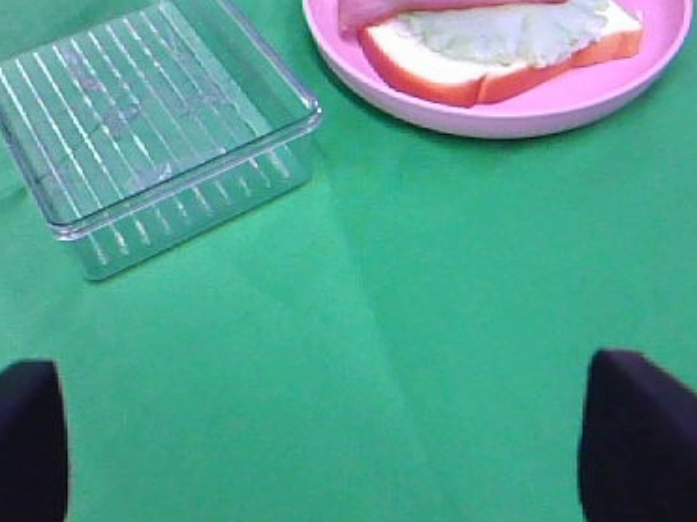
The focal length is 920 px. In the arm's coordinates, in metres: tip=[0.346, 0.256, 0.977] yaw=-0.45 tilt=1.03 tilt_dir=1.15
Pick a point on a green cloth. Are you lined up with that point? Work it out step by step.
Green cloth: pixel (325, 400)
Where the gripper would land, going straight down: below the image
Offset right in the image: about -0.004 m
Offset up in the image: about 0.117 m
Image right, in the arm's axes = (cos(yaw), sin(yaw)) = (cos(-0.45), sin(-0.45)) = (0.900, -0.435)
Image up, in the arm's axes = (-sin(yaw), cos(yaw)) = (0.435, 0.900)
Move = offset right * image right + offset up * image up = -0.004 * (0.900, -0.435) + 0.117 * (0.435, 0.900) = (0.047, 0.107) m
Goal = tip + move = (0.346, 0.256) + (0.047, 0.107) = (0.393, 0.363) m
Distance to move = sqrt(0.047^2 + 0.107^2) = 0.117 m
Lined up (within 0.02 m)? 0.117 >= 0.02, so no
